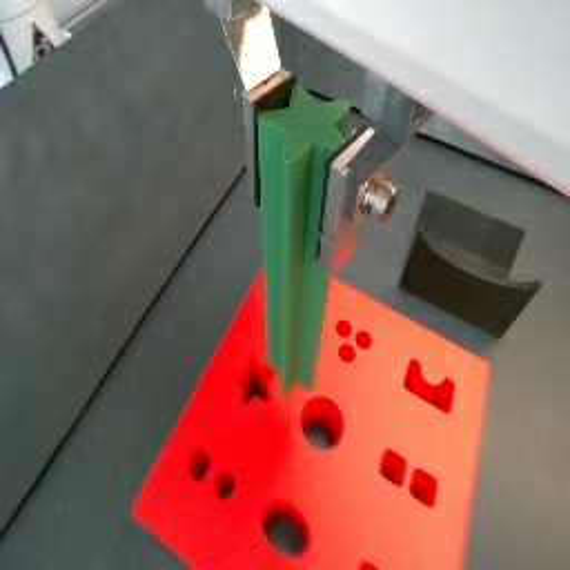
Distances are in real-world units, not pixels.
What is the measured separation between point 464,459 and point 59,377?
366 millimetres

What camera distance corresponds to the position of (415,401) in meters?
0.303

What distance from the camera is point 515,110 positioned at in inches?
2.44

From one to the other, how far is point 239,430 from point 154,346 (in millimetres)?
144

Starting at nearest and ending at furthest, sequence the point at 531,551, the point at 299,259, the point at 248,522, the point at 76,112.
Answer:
the point at 299,259
the point at 248,522
the point at 531,551
the point at 76,112

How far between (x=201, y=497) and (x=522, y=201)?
19.96 inches

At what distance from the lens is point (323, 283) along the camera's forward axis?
0.160m

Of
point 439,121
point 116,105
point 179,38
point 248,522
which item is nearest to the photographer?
point 248,522

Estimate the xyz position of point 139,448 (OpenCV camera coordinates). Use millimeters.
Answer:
(-134, 117, 334)

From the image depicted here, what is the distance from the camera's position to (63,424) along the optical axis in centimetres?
33.1

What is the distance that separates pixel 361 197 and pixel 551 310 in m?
0.419

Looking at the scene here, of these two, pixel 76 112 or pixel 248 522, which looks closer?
pixel 248 522

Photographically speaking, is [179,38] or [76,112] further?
[179,38]

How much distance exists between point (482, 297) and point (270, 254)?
30.2 centimetres

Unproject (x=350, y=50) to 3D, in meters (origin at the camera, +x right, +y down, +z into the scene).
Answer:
(0.016, -0.039, 0.077)

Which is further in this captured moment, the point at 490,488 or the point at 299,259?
the point at 490,488

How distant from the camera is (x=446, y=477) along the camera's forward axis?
0.903 feet

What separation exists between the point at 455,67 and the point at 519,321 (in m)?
0.420

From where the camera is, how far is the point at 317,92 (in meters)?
0.597

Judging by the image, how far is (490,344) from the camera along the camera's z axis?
38.6 centimetres

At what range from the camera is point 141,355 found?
1.245 feet

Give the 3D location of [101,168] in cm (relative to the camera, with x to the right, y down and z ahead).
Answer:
(-18.9, -9.6, 37.0)

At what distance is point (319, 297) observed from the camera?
0.167 m
